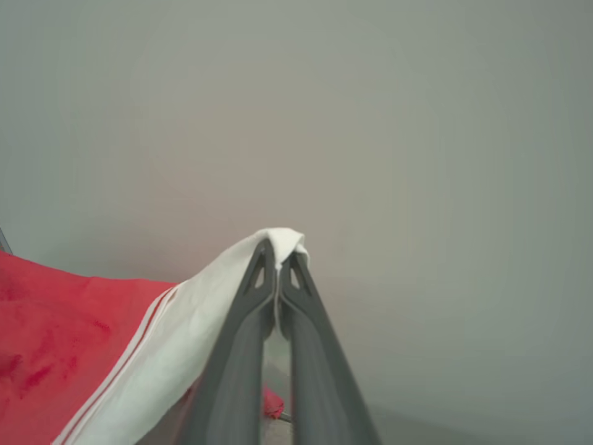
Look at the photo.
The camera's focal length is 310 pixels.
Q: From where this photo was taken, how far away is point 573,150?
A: 269 millimeters
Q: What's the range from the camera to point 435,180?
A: 306 millimeters
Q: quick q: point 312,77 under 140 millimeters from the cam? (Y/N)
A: N
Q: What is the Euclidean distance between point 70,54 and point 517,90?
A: 462 millimeters
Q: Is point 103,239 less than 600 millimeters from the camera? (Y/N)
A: Y
